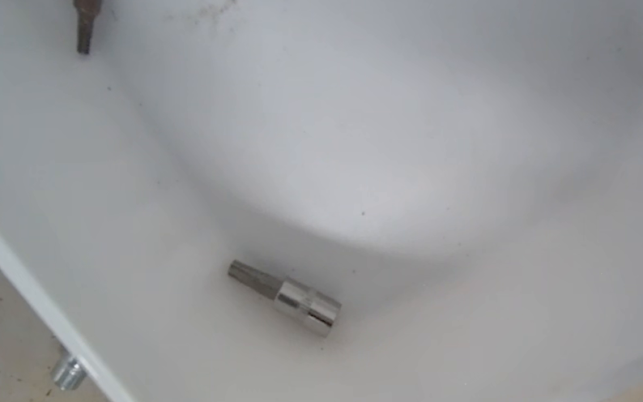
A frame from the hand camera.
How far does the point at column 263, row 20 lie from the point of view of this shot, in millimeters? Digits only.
163
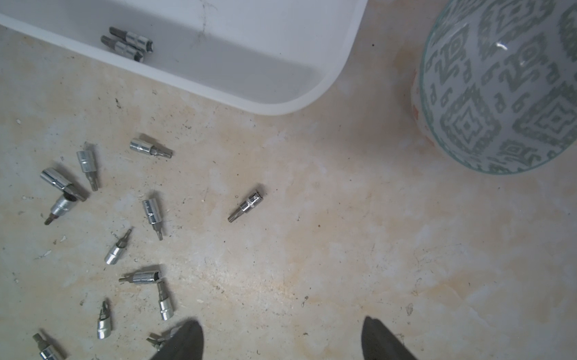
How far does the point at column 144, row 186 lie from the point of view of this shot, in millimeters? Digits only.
209
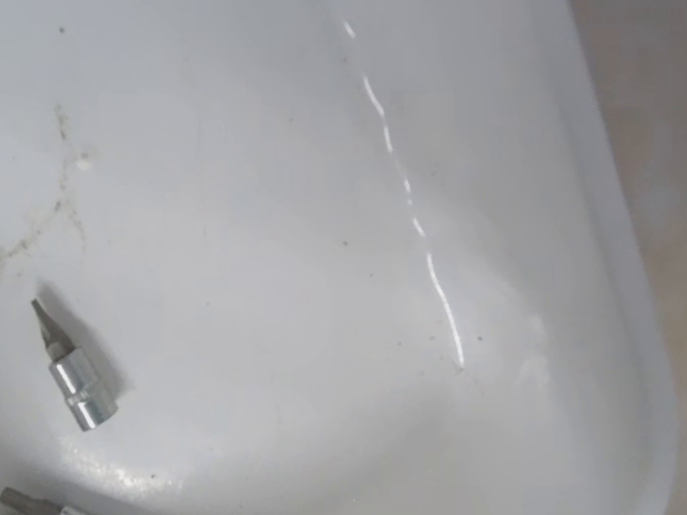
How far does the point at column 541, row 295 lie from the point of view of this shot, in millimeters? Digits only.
190
